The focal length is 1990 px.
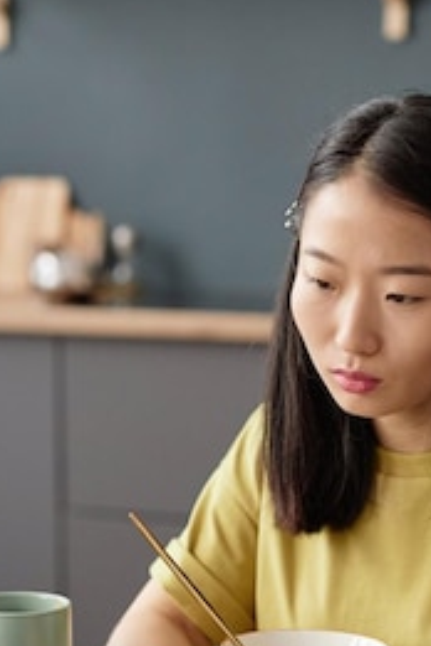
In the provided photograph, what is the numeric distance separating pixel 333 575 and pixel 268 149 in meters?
2.30

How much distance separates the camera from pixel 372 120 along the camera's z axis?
5.44 ft

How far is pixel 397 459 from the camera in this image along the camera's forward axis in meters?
1.71

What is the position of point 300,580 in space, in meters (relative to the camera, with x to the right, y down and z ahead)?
(0.08, 0.23, 1.75)

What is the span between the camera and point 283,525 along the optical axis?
174cm

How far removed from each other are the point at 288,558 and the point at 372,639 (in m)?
0.22

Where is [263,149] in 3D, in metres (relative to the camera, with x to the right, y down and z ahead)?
(0.09, -0.34, 3.95)

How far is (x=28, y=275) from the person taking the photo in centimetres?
412

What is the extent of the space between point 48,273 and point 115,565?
60 centimetres

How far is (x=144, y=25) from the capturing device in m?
4.05

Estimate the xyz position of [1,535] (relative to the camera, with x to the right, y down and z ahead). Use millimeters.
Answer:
(-397, 393, 3657)

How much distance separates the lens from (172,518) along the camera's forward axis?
349cm

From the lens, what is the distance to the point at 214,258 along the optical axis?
13.2 feet

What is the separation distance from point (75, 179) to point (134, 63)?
0.27 meters

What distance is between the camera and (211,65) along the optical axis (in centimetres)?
399

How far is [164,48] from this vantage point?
403 cm
